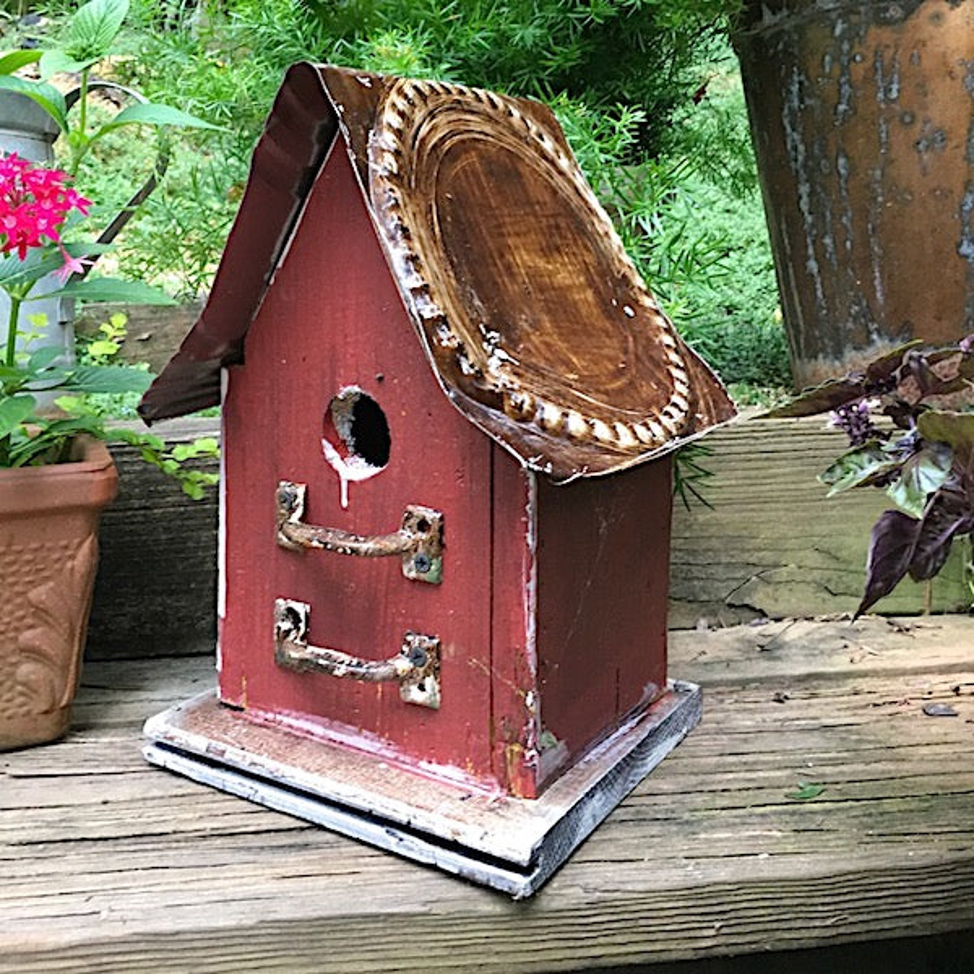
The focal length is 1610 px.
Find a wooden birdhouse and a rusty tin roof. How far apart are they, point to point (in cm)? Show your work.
Wooden birdhouse: at (434, 481), depth ≈ 61.5 cm
Rusty tin roof: at (466, 273), depth ≈ 61.0 cm
Offset in the image plane ≈ 8.0 cm
Depth offset = 61.5 - 61.0 = 0.5 cm
Straight-line distance = √(offset in the image plane² + depth offset²) = √(8.0² + 0.5²) = 8.0 cm
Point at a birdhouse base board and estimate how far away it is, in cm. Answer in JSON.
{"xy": [413, 794], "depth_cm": 61.4}
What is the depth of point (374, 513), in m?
0.635
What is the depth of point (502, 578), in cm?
60.5
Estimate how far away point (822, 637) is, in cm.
83.0
